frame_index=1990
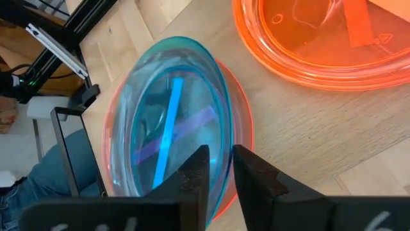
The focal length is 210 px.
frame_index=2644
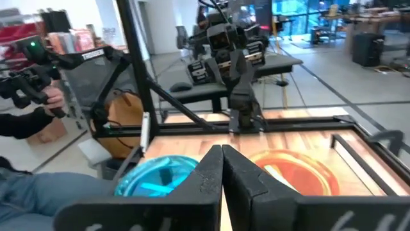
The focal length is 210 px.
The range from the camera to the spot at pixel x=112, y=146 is 107.5cm.
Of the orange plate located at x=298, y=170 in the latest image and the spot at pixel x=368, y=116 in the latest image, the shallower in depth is the orange plate located at x=298, y=170 in the latest image.
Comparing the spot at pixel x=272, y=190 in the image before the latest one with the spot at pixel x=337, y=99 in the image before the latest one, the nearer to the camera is the spot at pixel x=272, y=190 in the image before the latest one.
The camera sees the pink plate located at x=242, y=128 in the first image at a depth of 15.7cm.
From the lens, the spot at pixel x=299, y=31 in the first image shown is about 15.9cm away.
